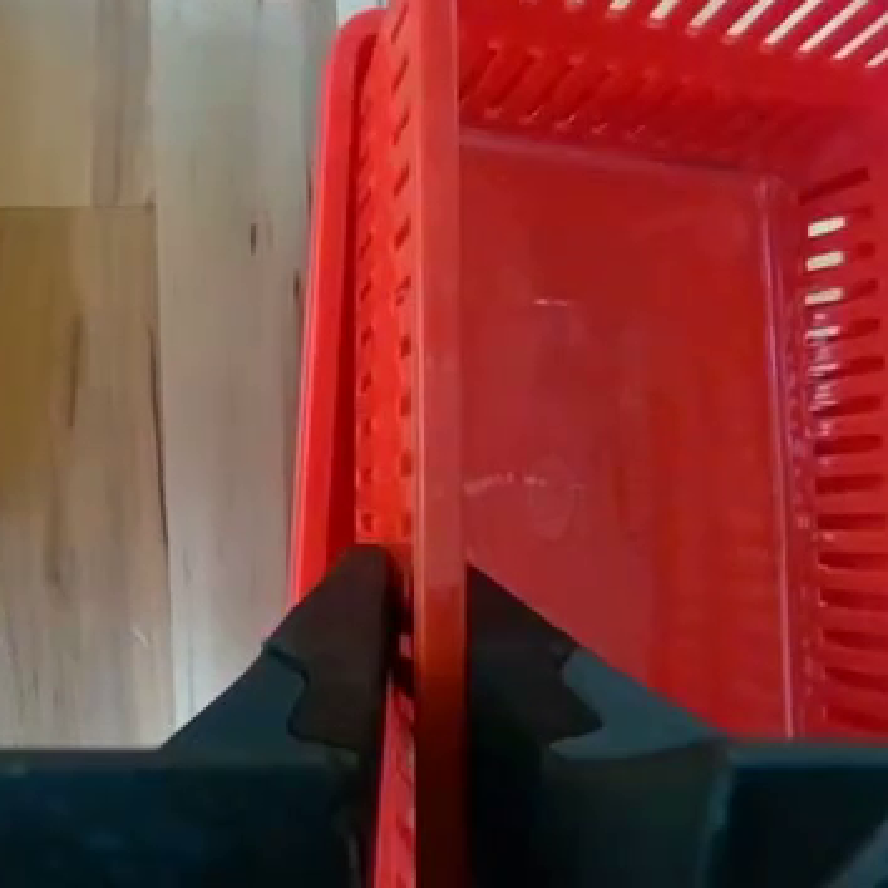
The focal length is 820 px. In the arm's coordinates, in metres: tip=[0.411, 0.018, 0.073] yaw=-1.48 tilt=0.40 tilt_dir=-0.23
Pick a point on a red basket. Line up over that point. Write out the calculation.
Red basket: at (718, 375)
Spot straight below the gripper: (330, 533)
Error right in the image ≈ 0.091 m
Error up in the image ≈ 0.037 m
Image right, in the arm's axes = (cos(yaw), sin(yaw)) = (cos(-1.48), sin(-1.48)) = (0.091, -0.996)
Image up, in the arm's axes = (-sin(yaw), cos(yaw)) = (0.996, 0.091)
Move = error right × image right + error up × image up = 0.091 × (0.091, -0.996) + 0.037 × (0.996, 0.091) = (0.045, -0.087) m
Goal = tip + move = (0.411, 0.018) + (0.045, -0.087) = (0.456, -0.069) m
Distance to move = √(0.045² + (-0.087)²) = 0.098 m
Lined up before moving (within 0.02 m)? 0.098 ≥ 0.02, so no
